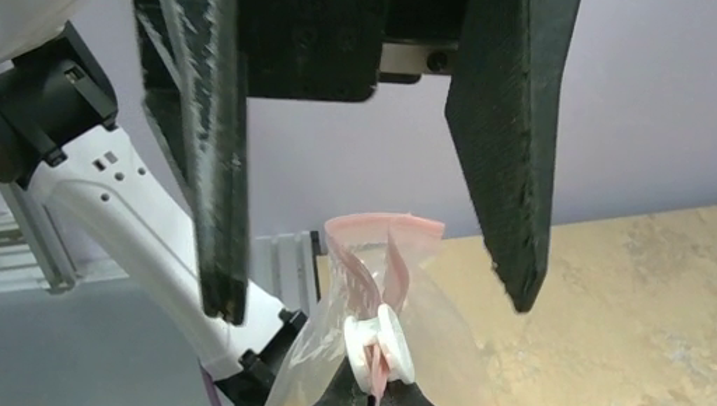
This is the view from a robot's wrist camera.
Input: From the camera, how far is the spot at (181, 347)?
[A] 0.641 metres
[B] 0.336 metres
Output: [A]
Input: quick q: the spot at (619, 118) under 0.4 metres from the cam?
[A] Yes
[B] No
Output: [B]
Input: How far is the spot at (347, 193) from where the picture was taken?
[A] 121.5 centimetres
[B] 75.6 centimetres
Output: [B]
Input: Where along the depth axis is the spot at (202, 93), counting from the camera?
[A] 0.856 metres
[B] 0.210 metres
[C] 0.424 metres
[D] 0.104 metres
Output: [D]
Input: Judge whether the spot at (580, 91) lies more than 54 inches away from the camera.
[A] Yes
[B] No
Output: [B]
